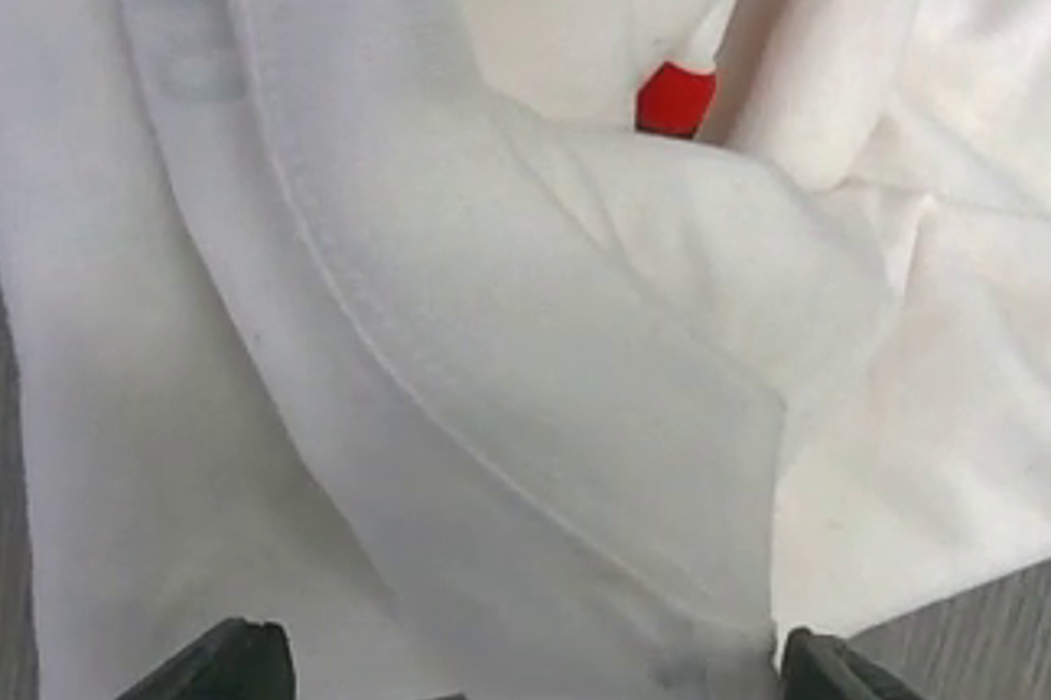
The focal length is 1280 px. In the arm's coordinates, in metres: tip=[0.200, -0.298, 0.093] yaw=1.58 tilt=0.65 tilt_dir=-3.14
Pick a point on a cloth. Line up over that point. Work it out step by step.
Cloth: pixel (512, 395)
Where the gripper would land: (534, 650)
Offset right in the image ≈ -0.002 m
Offset up in the image ≈ 0.032 m
Image right, in the arm's axes = (cos(yaw), sin(yaw)) = (cos(1.58), sin(1.58)) = (-0.009, 1.000)
Image up, in the arm's axes = (-sin(yaw), cos(yaw)) = (-1.000, -0.009)
Move = offset right × image right + offset up × image up = -0.002 × (-0.009, 1.000) + 0.032 × (-1.000, -0.009) = (-0.032, -0.002) m
New position = tip + move = (0.200, -0.298) + (-0.032, -0.002) = (0.168, -0.300) m
Length of the move = √((-0.032)² + (-0.002)²) = 0.032 m
Already lined up (within 0.02 m)? 0.032 ≥ 0.02, so no
